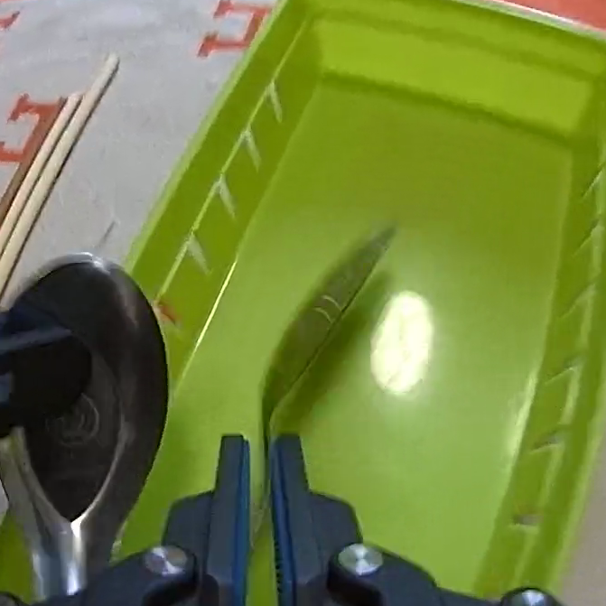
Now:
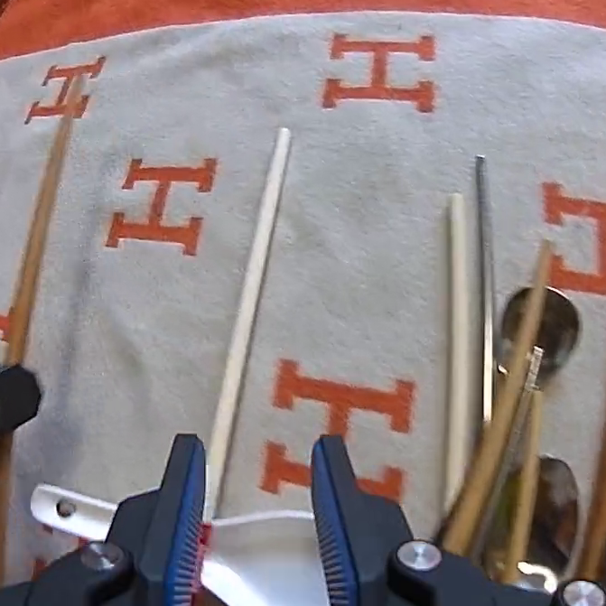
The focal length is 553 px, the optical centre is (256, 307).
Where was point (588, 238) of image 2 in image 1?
[28, 128]
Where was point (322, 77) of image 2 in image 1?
out of view
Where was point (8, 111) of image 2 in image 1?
out of view
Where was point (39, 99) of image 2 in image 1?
out of view
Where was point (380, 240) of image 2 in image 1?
out of view
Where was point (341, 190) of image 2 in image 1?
out of view
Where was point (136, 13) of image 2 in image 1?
out of view
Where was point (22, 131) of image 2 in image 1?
out of view
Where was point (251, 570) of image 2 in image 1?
out of view
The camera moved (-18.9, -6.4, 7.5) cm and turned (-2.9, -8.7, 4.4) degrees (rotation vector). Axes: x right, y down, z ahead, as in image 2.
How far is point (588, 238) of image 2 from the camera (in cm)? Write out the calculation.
Match in image 1: (28, 128)
Lens distortion: too large to triangulate
Depth: about 16.3 cm
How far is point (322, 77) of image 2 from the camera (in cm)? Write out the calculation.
Match in image 1: out of view, so can't triangulate
Depth: about 22.0 cm
